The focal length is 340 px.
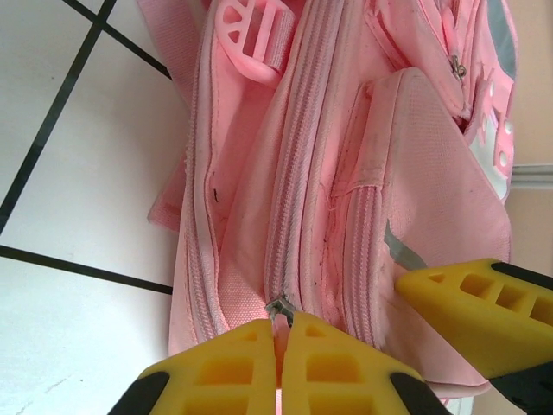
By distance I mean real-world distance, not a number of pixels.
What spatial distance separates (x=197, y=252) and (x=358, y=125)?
83mm

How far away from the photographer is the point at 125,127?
0.15 meters

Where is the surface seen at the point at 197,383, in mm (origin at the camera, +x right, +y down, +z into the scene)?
(-14, 32, 62)

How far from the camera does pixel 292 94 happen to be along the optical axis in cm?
12.8

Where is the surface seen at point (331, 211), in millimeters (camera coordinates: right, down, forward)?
(22, 1, 134)

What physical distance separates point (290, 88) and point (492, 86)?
20.5 centimetres

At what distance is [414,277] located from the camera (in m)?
0.15

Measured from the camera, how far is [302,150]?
0.12 meters

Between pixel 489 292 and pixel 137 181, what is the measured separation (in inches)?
6.19

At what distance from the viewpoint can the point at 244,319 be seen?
11.9 cm

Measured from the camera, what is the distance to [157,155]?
0.544 ft

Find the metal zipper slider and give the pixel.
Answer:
[279, 309]

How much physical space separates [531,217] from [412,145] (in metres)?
0.77

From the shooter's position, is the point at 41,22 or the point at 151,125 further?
the point at 151,125

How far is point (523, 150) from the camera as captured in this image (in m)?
0.69

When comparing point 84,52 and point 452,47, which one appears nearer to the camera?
point 84,52

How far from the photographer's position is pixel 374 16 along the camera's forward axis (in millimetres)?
152

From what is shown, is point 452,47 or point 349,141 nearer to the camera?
point 349,141
